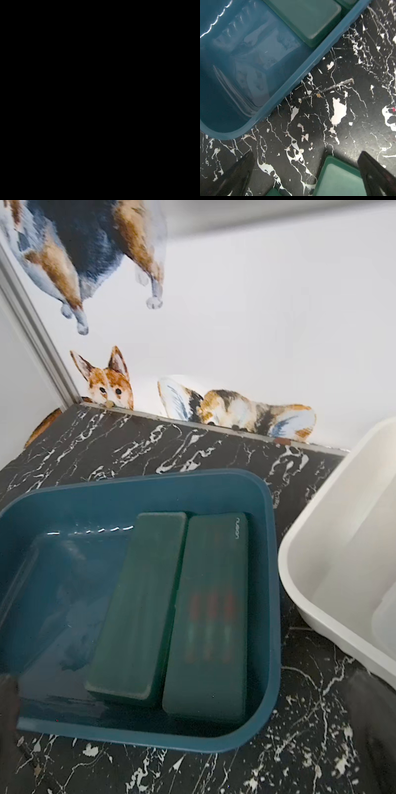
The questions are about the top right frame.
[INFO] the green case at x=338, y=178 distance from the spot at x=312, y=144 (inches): 2
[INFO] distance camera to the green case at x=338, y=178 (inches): 6
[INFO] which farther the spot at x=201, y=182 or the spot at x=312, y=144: spot at x=201, y=182
